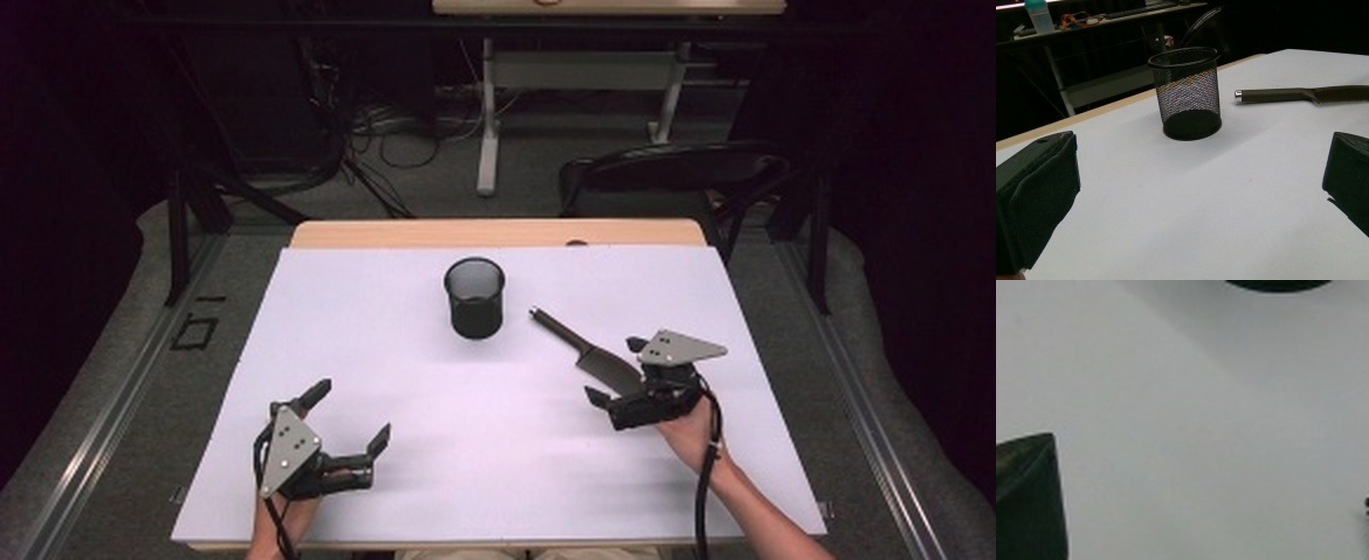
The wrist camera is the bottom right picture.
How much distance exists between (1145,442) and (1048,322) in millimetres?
93

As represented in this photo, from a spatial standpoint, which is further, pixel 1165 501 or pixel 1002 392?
pixel 1002 392

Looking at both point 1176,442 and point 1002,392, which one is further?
point 1002,392

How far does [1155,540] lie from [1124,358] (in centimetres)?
9.6

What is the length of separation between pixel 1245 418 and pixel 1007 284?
0.15 meters

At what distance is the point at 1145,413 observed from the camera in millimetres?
236

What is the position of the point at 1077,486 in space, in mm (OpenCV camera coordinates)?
(-37, 24, 214)

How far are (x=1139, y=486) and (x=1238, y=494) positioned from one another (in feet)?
0.12

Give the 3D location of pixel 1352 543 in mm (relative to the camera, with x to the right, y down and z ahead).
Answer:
(58, 42, 185)

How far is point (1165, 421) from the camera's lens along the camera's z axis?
232 millimetres

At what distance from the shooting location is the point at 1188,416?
9.17 inches

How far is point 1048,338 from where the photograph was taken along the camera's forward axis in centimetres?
27.5

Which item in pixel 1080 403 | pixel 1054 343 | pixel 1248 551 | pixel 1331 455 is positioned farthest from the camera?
pixel 1054 343

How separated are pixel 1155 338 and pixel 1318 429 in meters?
0.09

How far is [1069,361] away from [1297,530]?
0.430 feet

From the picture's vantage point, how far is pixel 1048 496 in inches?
3.37

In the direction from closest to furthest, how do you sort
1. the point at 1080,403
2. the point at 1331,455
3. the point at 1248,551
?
the point at 1248,551
the point at 1331,455
the point at 1080,403

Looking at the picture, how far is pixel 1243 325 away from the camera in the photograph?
0.27 meters

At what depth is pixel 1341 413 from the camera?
0.739 ft

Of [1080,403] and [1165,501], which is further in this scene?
[1080,403]

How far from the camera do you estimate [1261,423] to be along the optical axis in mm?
226

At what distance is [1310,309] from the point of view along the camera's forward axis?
275 mm

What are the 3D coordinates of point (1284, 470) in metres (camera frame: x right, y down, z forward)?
(0.039, 0.019, 0.209)
